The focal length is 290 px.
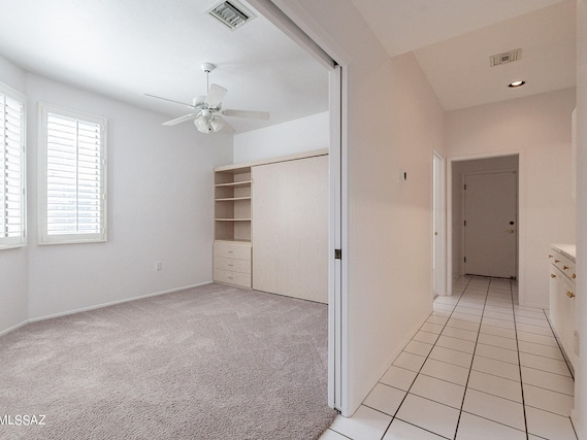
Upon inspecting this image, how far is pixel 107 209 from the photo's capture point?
3682 mm

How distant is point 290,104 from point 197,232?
256 cm

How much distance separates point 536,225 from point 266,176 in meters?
3.73

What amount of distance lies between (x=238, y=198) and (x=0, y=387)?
3495mm

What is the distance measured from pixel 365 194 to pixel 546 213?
333cm

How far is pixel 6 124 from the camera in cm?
271

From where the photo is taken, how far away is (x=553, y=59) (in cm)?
295

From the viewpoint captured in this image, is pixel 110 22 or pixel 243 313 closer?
pixel 110 22

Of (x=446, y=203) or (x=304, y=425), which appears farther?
(x=446, y=203)

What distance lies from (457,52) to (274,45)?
1.75m

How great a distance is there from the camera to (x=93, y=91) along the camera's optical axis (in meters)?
3.46

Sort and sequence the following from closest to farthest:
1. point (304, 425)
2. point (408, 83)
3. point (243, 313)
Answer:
point (304, 425) < point (408, 83) < point (243, 313)

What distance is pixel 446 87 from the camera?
11.6 ft

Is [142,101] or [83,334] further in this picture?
[142,101]

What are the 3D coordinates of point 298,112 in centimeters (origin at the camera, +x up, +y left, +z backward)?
(165, -7, -440)

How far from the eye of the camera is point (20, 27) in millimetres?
2270

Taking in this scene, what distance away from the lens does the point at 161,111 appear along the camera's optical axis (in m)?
4.18

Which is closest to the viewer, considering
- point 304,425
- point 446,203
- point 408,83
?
point 304,425

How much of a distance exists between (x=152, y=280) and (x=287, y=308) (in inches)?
82.1

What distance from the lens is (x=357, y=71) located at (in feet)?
5.97

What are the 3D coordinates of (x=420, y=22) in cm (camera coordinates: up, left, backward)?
(131, -84, -192)

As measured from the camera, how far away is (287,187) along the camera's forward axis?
424cm

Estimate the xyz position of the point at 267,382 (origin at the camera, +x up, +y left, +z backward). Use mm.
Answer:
(-1124, 182, -1965)
